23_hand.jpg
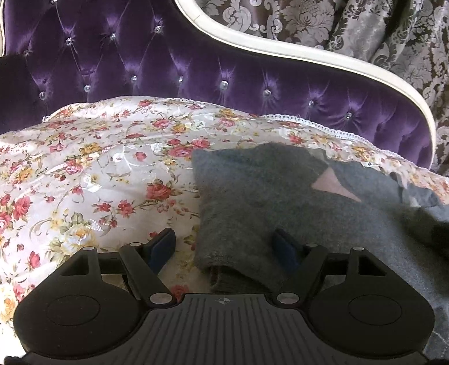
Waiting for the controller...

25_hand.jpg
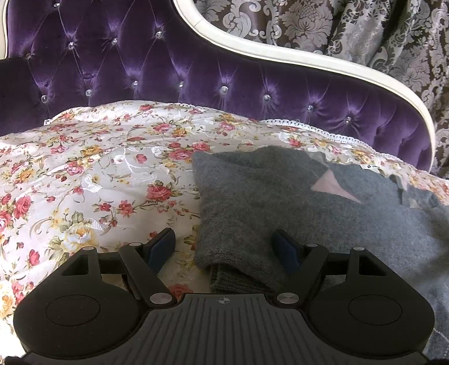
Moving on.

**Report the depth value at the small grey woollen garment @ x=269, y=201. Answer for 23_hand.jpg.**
Roughly 6.5in from the viewpoint.

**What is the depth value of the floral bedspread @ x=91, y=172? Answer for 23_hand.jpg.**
It's roughly 6.9in from the lens.

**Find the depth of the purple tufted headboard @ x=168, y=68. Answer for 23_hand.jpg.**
Somewhere near 15.1in.

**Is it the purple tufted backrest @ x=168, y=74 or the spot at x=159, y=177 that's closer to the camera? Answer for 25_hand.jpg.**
Should be the spot at x=159, y=177.

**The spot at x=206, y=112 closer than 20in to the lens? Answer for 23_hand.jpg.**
Yep

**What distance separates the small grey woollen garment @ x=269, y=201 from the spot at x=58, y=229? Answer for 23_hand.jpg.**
Looks like 6.5in.

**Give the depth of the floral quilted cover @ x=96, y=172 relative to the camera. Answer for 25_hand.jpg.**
Looks like 7.0in.

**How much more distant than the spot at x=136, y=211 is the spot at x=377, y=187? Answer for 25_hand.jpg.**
Around 3.5in deeper.

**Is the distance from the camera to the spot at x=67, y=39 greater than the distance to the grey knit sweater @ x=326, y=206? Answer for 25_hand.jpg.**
Yep

